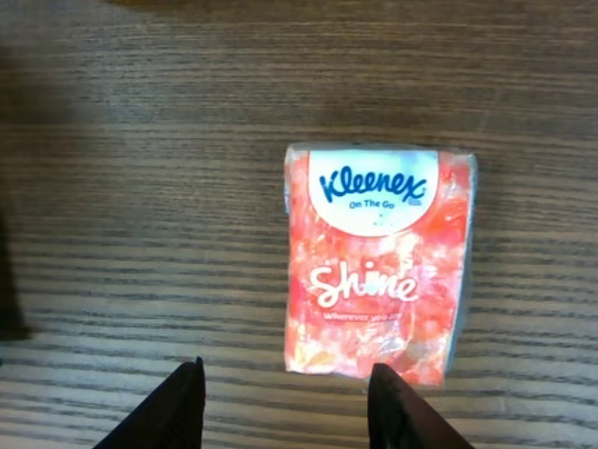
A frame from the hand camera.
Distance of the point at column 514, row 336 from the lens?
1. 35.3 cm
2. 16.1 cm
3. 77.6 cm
2.
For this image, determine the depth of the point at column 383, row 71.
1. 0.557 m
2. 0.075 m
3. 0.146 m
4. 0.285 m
3.
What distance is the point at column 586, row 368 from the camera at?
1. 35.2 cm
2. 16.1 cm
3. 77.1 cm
2.
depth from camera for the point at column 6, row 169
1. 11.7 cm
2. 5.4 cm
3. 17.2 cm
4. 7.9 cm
3.
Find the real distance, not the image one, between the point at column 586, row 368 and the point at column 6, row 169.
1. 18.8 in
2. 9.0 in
2.
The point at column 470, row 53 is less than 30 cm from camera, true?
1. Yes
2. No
1.
